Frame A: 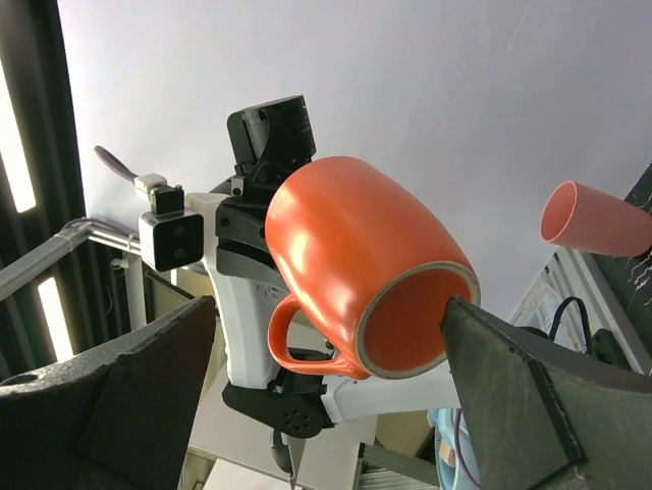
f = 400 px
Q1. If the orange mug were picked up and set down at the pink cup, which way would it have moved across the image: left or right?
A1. right

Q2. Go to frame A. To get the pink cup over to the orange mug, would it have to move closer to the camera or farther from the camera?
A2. closer

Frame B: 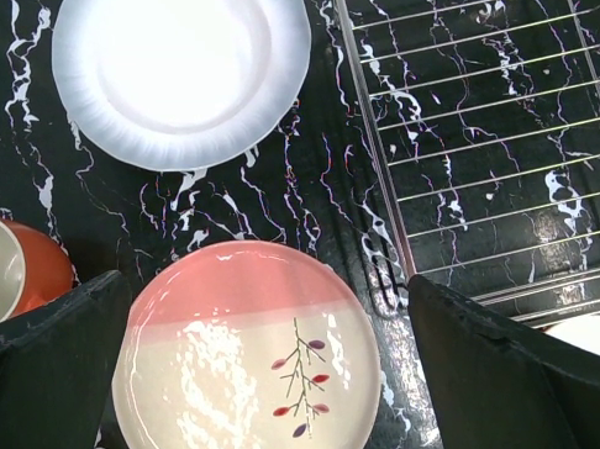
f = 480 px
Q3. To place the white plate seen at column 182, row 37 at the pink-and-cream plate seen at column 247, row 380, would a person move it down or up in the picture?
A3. down

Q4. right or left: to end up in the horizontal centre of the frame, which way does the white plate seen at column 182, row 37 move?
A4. right

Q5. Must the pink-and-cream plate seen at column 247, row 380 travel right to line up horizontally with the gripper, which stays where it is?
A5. yep

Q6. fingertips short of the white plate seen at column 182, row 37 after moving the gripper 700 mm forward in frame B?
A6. nope

